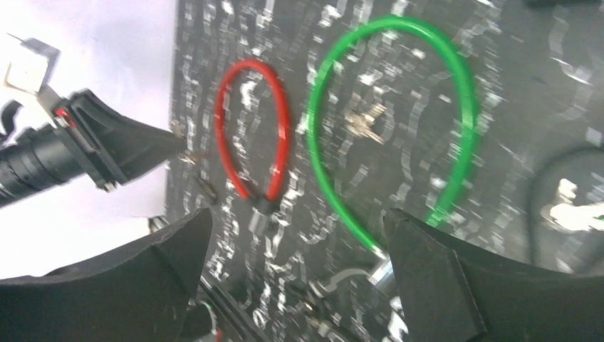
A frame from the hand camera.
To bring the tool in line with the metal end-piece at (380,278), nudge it right.
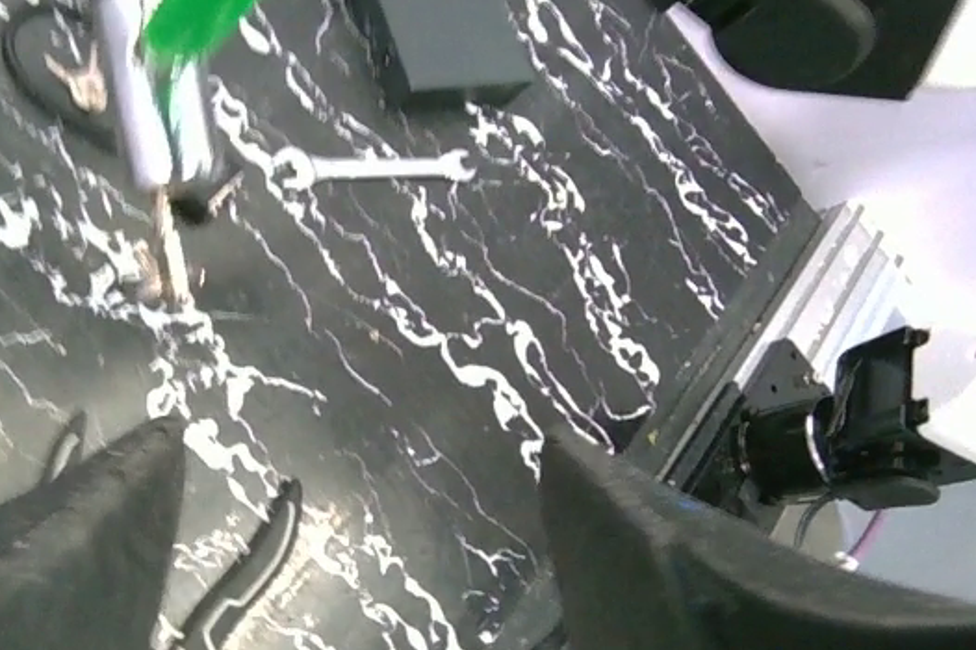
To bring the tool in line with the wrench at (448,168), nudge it right.
